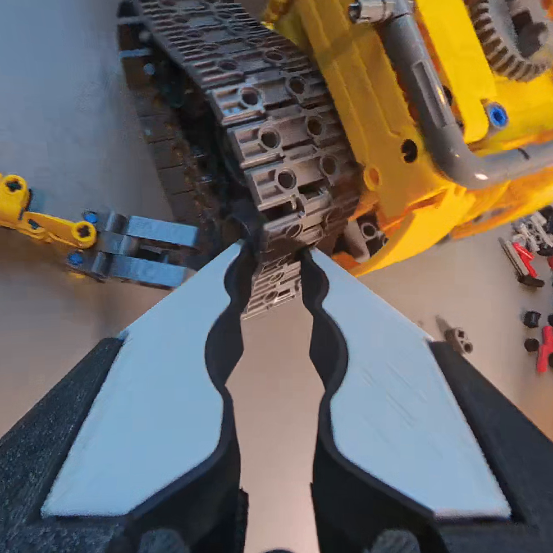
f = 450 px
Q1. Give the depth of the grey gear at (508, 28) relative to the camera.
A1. 12.5 cm

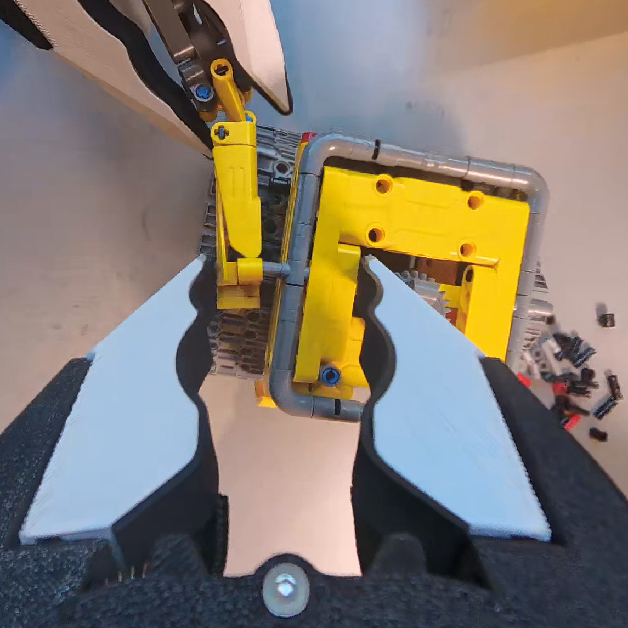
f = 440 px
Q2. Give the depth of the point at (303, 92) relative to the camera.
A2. 25.0 cm

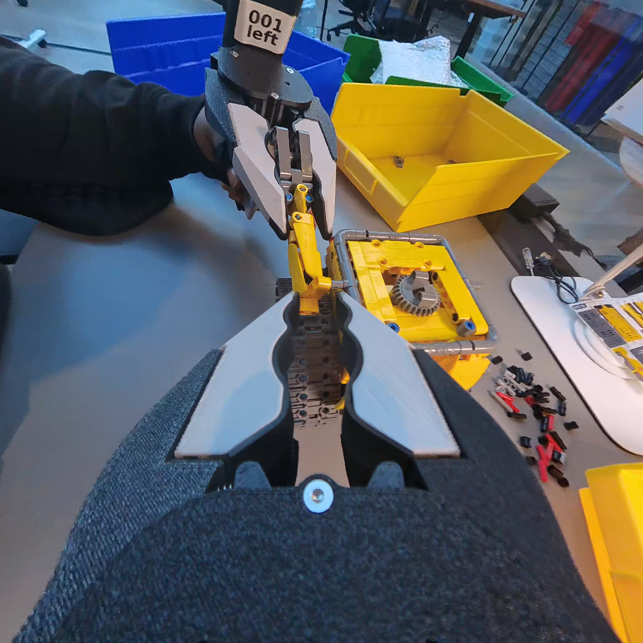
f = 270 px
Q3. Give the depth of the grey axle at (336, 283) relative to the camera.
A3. 15.4 cm

